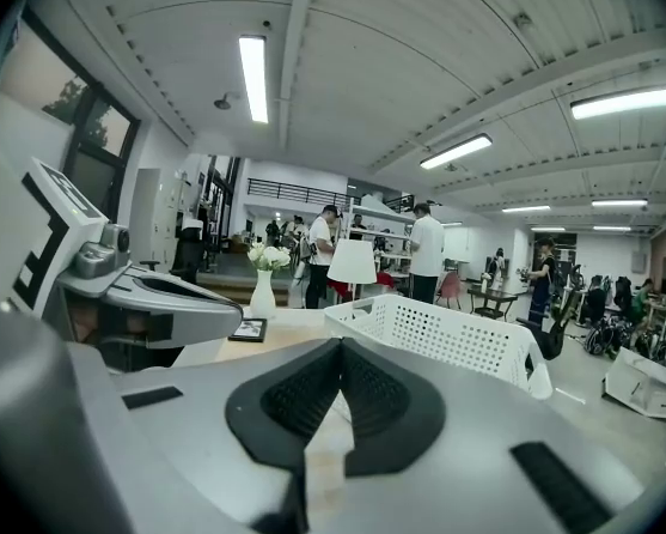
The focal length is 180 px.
Could you estimate how far the basket at (441, 335) is from the camera? (Unit: m) Digits only.
Answer: 0.38
Could you estimate how far the point at (451, 152) is from the camera? (Unit: m) Digits only.
Answer: 1.78
Could you estimate how far the point at (317, 95) is from the camera? (Unit: m) Digits only.
Answer: 1.61
Could you estimate how far the point at (187, 205) is from the camera? (Unit: m) Digits only.
Answer: 2.51
Could you estimate how far the point at (368, 322) is from the camera? (Unit: m) Digits only.
Answer: 0.44
Could you estimate how far the point at (493, 144) is from the camera? (Unit: m) Digits only.
Answer: 1.67
I'd like to know the distance between the basket at (441, 335) and the point at (368, 322). (Unit: m) Digits only.
Answer: 0.18
